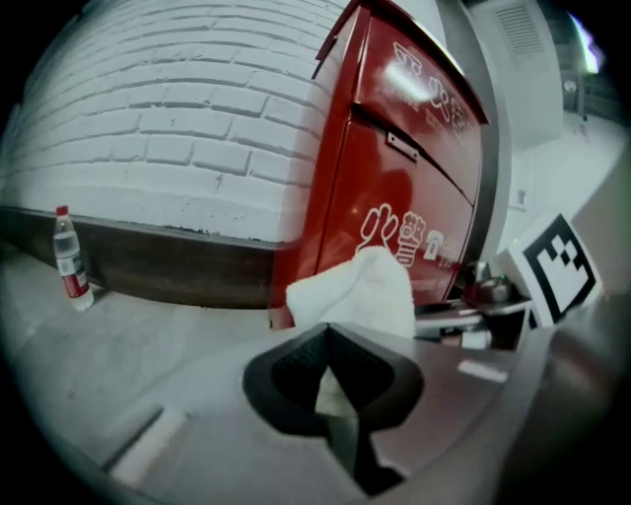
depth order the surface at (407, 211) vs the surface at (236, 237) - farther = The surface at (236, 237)
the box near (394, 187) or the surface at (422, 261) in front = The box near (394, 187)
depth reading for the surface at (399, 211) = 13.9cm
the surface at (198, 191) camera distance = 23.6cm
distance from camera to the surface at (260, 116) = 23.9cm
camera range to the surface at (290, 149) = 27.9cm
